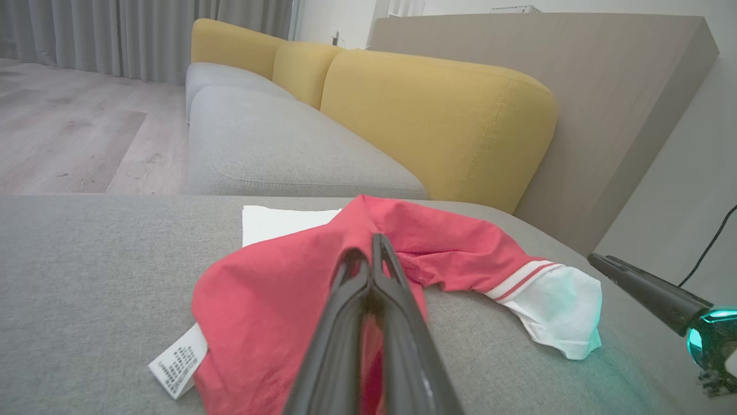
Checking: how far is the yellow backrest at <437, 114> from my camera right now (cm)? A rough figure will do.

82 centimeters

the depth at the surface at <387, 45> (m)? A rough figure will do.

1.57 meters

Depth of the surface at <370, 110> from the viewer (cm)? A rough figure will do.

113 centimeters

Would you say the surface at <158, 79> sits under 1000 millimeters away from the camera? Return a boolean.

False

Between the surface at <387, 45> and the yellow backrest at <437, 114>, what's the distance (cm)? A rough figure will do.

102 centimeters

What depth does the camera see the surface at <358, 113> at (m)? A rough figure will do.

1.21 meters

